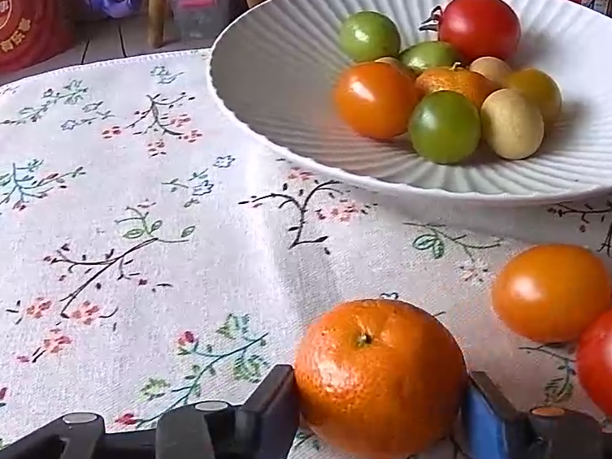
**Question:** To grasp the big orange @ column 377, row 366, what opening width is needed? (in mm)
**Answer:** 41

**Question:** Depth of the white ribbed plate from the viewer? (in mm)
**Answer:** 262

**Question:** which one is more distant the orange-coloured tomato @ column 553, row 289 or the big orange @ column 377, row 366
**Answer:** orange-coloured tomato

